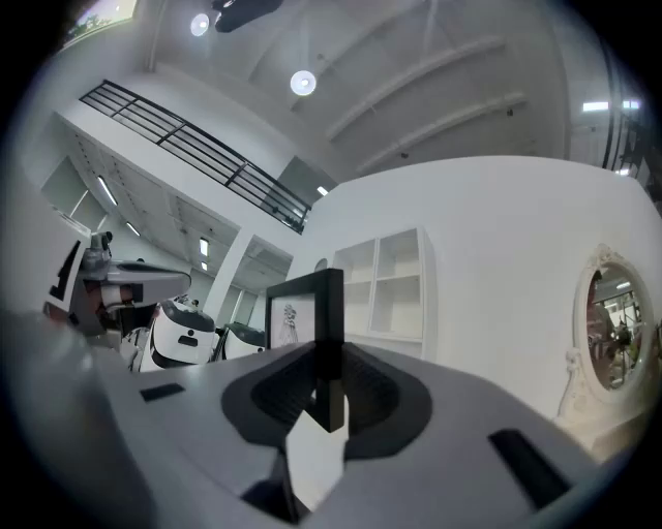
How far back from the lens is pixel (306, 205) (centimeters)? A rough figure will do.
Somewhere near 320 cm.
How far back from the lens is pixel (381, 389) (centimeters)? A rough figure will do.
Somewhere near 6 cm.
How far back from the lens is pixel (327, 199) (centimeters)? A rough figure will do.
Somewhere near 278 cm.
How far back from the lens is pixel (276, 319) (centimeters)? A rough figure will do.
Somewhere near 16 cm.
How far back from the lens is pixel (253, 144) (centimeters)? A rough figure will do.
Somewhere near 254 cm.
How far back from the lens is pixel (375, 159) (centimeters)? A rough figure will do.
Somewhere near 337 cm.
